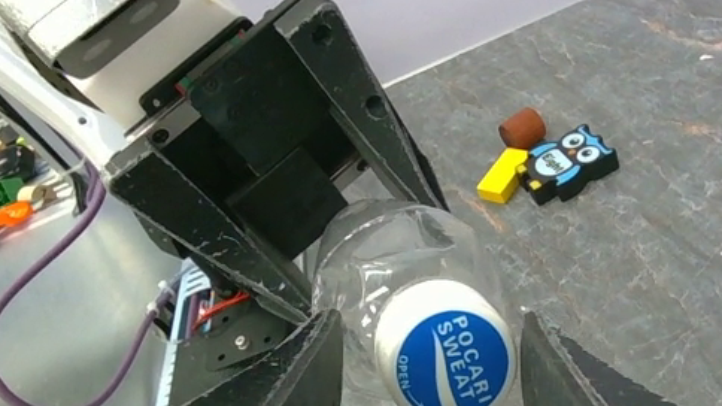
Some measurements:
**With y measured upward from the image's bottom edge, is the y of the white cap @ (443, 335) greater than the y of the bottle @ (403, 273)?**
no

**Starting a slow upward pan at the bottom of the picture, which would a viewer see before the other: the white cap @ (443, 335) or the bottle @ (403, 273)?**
the white cap

